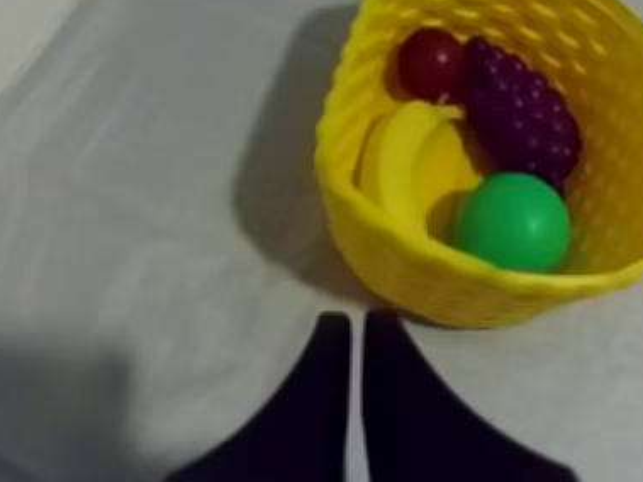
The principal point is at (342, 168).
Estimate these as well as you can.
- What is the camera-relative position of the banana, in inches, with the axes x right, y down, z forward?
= [1.5, -0.3, 15.9]
